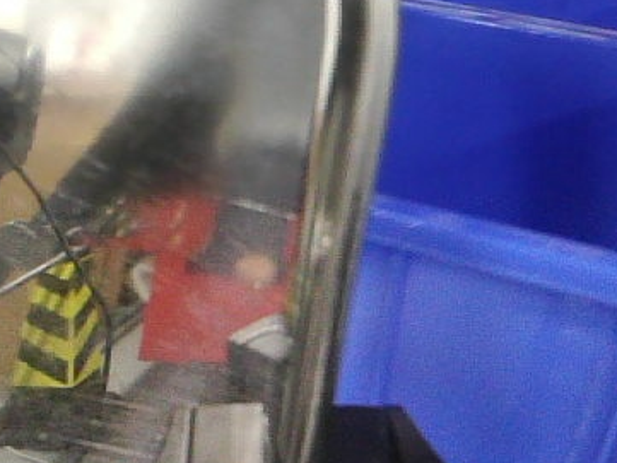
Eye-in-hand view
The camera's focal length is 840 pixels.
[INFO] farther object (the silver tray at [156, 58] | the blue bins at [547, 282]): the blue bins
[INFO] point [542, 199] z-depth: 70.5 cm
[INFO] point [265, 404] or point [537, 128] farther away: point [537, 128]
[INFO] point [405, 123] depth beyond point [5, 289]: 47.4 cm
